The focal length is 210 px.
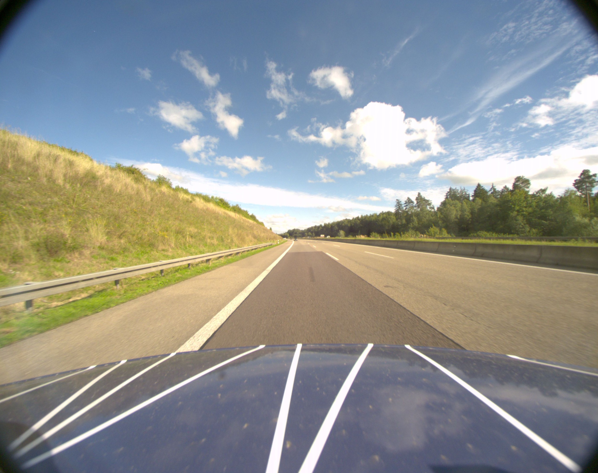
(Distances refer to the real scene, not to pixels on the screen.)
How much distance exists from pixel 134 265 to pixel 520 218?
79.5 meters

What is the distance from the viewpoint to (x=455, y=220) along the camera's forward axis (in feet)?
248

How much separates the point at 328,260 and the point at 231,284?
777 centimetres

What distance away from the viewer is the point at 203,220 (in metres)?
27.4

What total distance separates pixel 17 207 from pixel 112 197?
317 inches

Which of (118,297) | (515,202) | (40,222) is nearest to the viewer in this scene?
(118,297)

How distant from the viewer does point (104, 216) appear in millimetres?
12283

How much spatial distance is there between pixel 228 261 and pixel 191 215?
1621 centimetres

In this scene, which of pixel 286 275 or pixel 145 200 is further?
pixel 145 200

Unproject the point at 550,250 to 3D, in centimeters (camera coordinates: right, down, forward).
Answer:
(1087, 52, 914)

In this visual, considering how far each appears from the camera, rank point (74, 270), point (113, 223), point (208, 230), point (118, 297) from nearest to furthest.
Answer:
point (118, 297), point (74, 270), point (113, 223), point (208, 230)

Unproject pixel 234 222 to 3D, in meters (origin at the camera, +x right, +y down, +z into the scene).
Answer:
(-14.54, -3.71, 46.74)

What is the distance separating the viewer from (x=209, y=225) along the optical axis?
28177mm

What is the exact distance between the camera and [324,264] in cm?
1224

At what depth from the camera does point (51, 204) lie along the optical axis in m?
10.1

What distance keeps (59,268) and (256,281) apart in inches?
265

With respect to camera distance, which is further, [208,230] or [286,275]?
[208,230]

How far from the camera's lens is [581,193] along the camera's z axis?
206ft

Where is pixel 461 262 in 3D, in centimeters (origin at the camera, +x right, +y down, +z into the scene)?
(865, 124, 1123)

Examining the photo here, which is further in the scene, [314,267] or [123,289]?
[314,267]

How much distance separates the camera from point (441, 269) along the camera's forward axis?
931cm

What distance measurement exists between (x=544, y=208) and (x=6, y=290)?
288 feet

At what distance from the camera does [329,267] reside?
1092 cm
